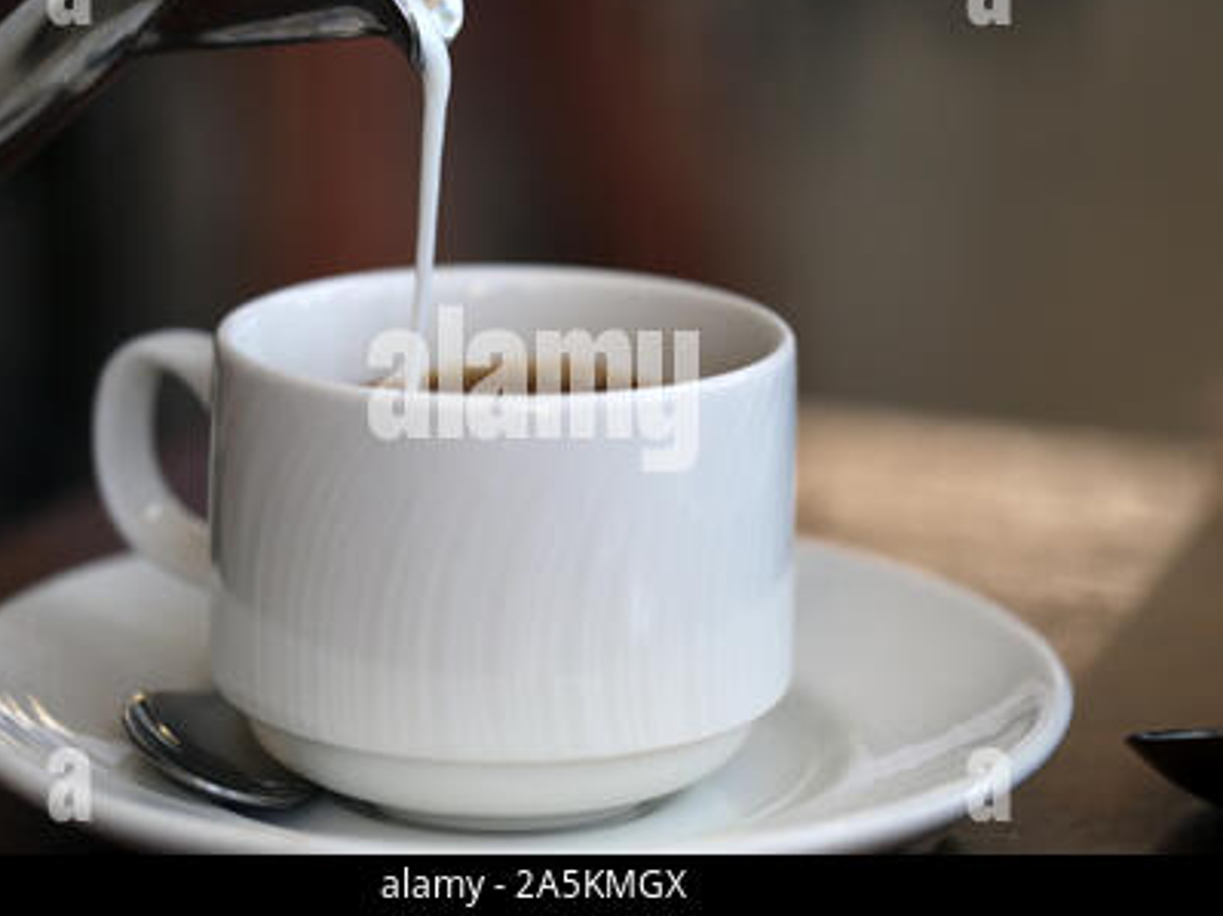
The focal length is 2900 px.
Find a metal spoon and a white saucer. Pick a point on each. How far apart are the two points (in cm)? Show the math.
Metal spoon: at (209, 749), depth ≈ 38.5 cm
White saucer: at (773, 791), depth ≈ 38.6 cm
Gap in the image plane ≈ 7.5 cm
Depth gap = 38.6 − 38.5 = 0.1 cm
Distance = √(gap in the image plane² + depth gap²) = √(7.5² + 0.1²) = 7.5 cm
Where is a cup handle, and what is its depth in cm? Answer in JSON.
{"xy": [139, 451], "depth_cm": 42.6}
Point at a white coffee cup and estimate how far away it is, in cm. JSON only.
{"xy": [476, 546], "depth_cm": 35.2}
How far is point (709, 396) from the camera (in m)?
0.357
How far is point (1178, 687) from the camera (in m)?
0.427
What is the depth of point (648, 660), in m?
0.359
